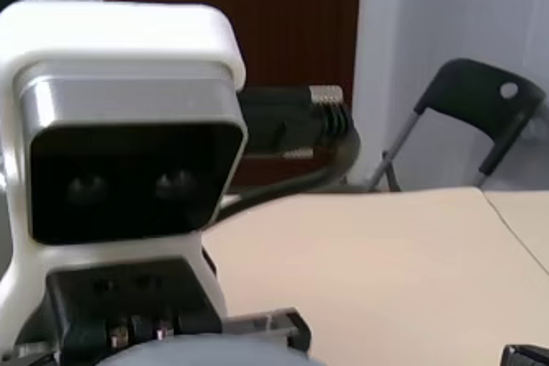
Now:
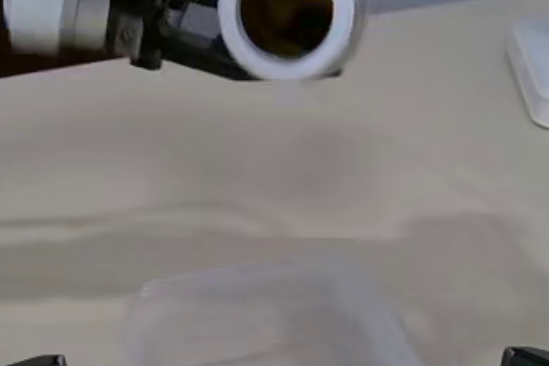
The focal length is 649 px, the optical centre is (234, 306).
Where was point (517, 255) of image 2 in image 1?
out of view
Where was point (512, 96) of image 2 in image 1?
out of view
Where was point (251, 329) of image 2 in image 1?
out of view
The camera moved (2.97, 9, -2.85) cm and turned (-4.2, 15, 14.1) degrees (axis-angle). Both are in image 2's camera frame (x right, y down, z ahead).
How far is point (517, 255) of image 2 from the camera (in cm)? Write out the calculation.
In image 1: out of view, so can't triangulate
Depth by eye ≈ 35.9 cm
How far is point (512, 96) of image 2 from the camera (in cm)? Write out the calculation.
In image 1: out of view, so can't triangulate
Depth by eye ≈ 54.5 cm
